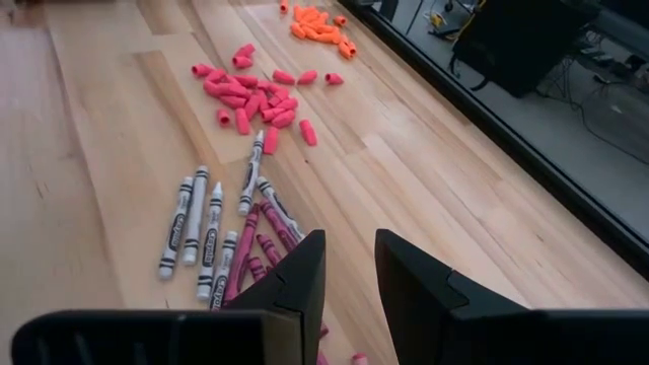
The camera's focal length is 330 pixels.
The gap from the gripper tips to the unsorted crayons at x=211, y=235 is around 149 mm.
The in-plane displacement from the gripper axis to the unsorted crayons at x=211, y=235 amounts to 88 mm to the left and 57 mm down.
